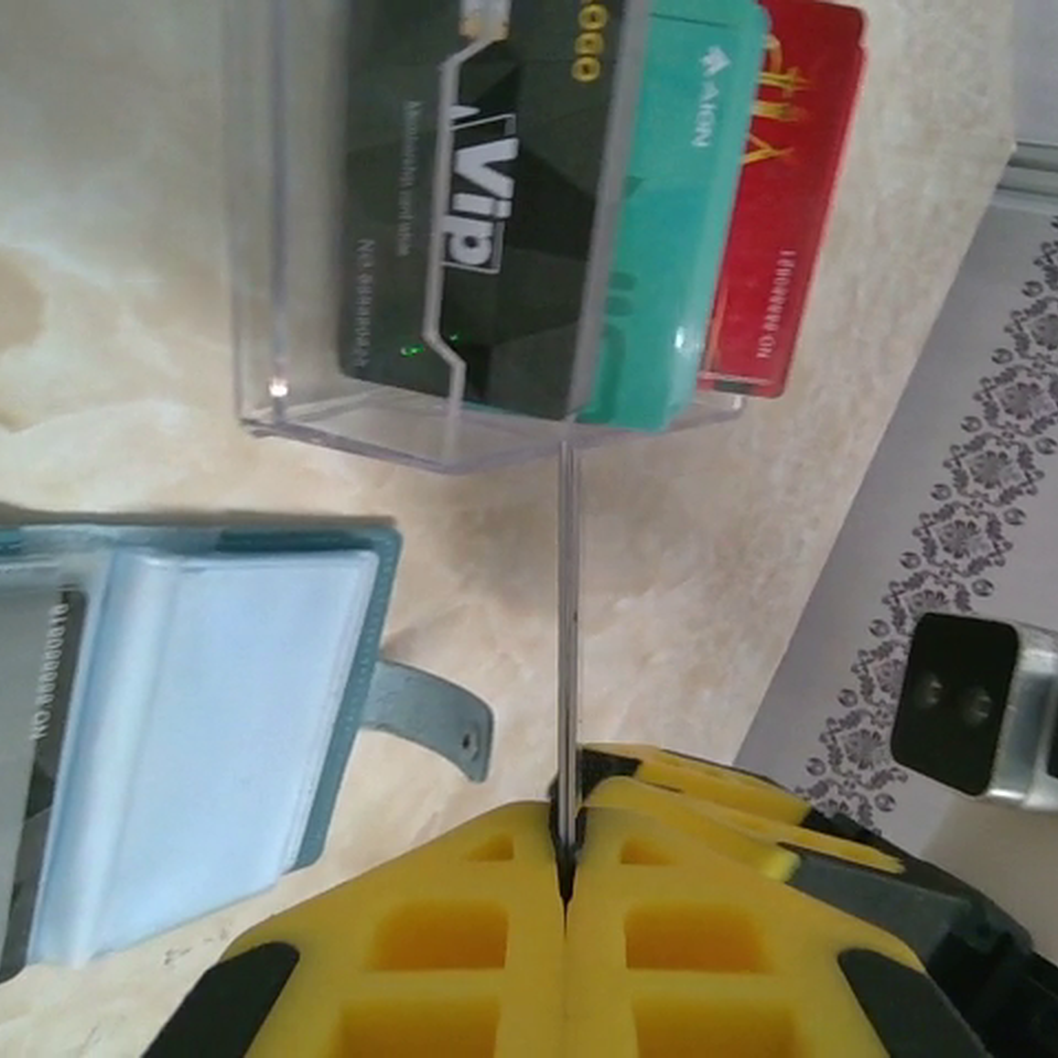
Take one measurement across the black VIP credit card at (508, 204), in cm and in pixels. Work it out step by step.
Real size ~ 5.8 cm
Edge pixels: (341, 195), (616, 210)
Size in pixels = sqrt((616 - 341)**2 + (210 - 195)**2) = 275 px
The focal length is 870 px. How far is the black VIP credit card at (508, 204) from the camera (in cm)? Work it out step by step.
Distance from the camera = focal length * real size / size in pixels = 870 * 5.8 / 275 = 18.3 cm
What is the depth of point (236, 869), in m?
0.223
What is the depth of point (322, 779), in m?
0.242
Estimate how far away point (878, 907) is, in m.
0.153
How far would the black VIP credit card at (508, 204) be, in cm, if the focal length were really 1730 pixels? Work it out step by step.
Distance from the camera = focal length * real size / size in pixels = 1730 * 5.8 / 275 = 36.5 cm
